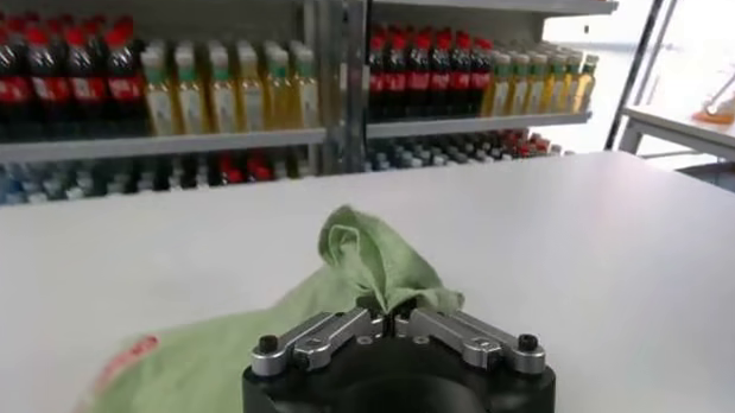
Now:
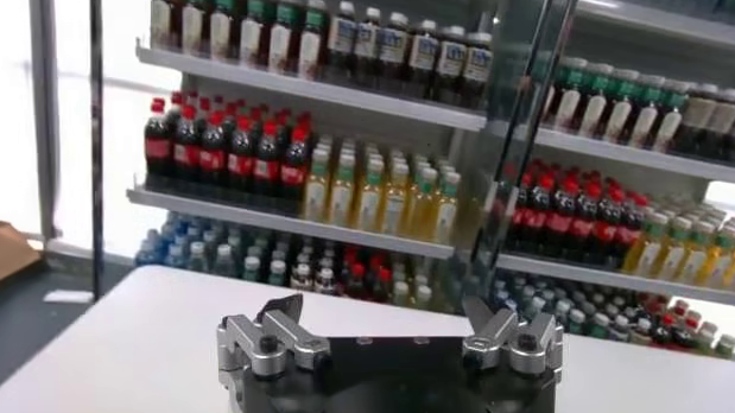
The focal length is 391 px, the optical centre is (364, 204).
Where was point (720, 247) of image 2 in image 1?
[553, 74]
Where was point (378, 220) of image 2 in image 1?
[239, 118]
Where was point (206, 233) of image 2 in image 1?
[46, 182]
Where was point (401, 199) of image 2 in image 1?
[258, 91]
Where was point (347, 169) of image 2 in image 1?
[187, 69]
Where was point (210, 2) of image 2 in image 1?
out of view
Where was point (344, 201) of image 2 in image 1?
[196, 106]
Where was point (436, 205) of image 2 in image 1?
[297, 90]
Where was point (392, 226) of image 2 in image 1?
[256, 121]
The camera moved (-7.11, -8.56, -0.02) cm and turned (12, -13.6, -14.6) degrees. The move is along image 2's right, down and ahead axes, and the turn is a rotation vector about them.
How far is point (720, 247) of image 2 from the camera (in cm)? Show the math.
Match in image 1: (553, 74)
Lens distortion: small
Without the rotation = (553, 74) rotated by (-12, 13.6, 14.6) degrees = (696, 216)
Parallax in y = 216 - 247 = -31 px
Pixels from centre = 216 - 204 = 12 px
Depth = (focal length * move down - pixels from centre * move ahead) / parallax = (391 * (-8.56) - 12 * (-0.02)) / (-31) = (-3346.96 - (-0.24)) / (-31) = -3346.72 / (-31) = 108.0 cm
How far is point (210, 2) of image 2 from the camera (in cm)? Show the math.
Match in image 1: out of view, so can't triangulate
Estimated depth ~ 87.4 cm
